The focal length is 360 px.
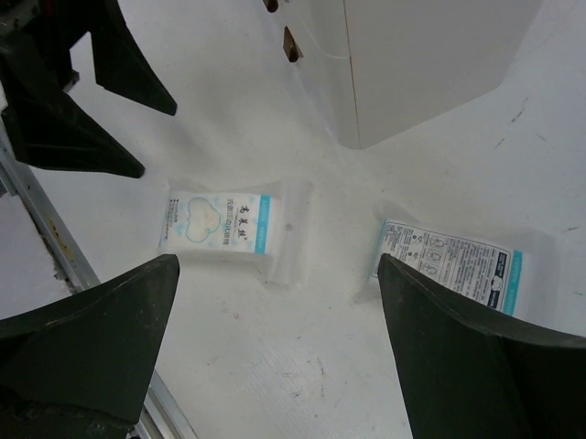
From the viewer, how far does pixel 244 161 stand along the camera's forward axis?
43.2 centimetres

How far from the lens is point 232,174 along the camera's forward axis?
431 millimetres

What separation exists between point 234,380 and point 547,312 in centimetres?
30.4

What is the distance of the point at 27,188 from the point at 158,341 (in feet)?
1.65

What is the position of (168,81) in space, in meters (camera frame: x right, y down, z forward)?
(-0.173, -0.198, 0.493)

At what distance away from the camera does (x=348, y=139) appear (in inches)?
15.33

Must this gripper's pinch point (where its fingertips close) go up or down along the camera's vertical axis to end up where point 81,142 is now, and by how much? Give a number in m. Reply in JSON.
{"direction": "up", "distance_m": 0.078}

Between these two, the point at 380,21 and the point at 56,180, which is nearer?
the point at 380,21

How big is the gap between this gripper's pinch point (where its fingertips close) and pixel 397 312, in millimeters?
51

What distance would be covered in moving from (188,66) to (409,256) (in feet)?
1.28

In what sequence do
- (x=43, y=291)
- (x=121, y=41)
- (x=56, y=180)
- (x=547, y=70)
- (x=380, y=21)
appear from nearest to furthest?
1. (x=380, y=21)
2. (x=121, y=41)
3. (x=547, y=70)
4. (x=43, y=291)
5. (x=56, y=180)

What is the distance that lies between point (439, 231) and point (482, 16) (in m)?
0.17

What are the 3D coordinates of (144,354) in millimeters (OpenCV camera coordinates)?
(-50, 43, 119)

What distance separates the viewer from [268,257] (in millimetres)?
363

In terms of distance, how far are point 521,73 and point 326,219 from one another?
26.4cm

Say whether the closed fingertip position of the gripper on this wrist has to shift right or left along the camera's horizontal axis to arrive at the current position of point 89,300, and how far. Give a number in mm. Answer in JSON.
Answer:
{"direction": "left", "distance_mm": 48}

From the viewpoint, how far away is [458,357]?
0.08 metres

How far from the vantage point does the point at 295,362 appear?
0.36 metres

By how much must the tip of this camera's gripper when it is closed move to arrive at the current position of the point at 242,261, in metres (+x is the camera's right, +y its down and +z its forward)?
(-0.051, 0.024, 0.250)

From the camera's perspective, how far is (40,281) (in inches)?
17.73

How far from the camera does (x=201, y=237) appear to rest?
1.226 ft

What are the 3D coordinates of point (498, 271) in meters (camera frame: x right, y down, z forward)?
(0.172, 0.039, 0.299)

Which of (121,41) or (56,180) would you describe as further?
(56,180)

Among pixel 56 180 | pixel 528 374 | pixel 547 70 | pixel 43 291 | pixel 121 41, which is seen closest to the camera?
pixel 528 374

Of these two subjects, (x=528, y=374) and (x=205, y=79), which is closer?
(x=528, y=374)

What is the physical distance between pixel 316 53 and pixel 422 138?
0.16 m

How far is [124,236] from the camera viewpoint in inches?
17.44
